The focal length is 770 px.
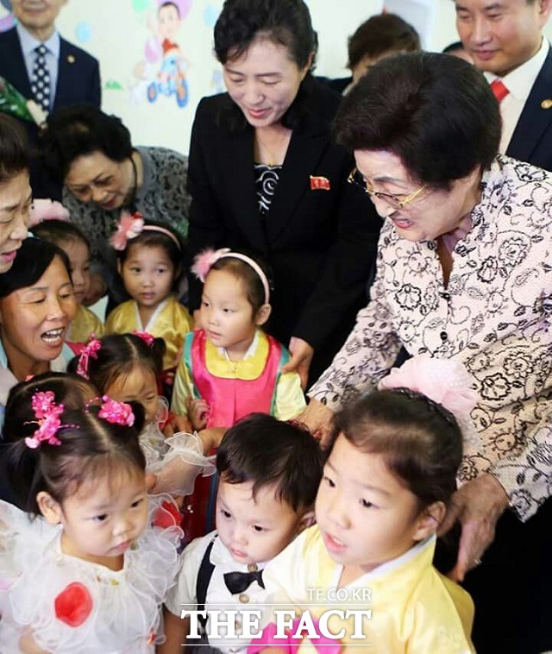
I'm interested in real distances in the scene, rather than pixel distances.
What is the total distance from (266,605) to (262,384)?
0.91 m

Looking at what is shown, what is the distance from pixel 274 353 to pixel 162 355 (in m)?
0.35

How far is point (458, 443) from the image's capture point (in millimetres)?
1256

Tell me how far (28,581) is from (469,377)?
0.92 m

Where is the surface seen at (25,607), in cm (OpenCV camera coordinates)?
(-47, 53, 144)

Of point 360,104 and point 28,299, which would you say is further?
point 28,299

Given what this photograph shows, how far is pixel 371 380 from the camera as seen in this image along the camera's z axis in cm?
174

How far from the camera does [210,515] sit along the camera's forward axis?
198 centimetres

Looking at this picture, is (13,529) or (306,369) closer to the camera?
(13,529)

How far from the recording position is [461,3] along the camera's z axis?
2.18 meters

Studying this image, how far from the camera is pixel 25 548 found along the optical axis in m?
1.52

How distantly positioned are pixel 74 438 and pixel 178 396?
87cm

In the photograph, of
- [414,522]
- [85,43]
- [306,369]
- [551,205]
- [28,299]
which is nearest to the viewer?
[414,522]

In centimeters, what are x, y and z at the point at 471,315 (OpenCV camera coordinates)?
(39, -2, 152)

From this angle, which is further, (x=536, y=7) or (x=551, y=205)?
(x=536, y=7)

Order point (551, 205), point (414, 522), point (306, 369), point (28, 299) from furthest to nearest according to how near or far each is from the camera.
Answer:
point (306, 369), point (28, 299), point (551, 205), point (414, 522)

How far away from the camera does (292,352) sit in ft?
7.28

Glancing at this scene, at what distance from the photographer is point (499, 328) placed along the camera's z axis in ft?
4.91

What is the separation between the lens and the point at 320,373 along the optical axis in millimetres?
2357

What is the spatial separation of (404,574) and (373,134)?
767 millimetres

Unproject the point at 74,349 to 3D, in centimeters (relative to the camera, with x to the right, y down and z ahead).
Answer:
(-58, 6, 221)

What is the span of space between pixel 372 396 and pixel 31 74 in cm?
244

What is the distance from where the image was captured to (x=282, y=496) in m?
1.53
